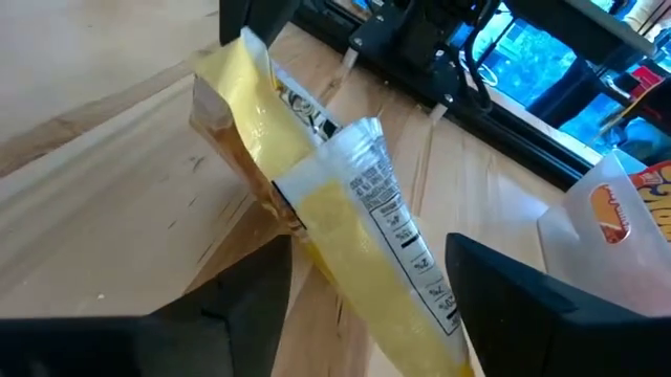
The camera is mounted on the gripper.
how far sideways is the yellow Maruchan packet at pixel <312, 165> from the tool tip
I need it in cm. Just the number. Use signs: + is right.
-1.7
